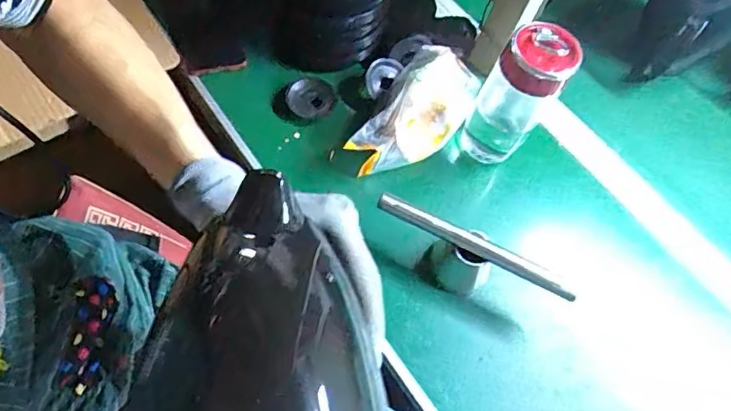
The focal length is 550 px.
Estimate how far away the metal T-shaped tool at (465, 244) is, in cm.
55.2
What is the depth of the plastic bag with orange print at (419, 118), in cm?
63.5
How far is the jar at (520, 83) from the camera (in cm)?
58.5
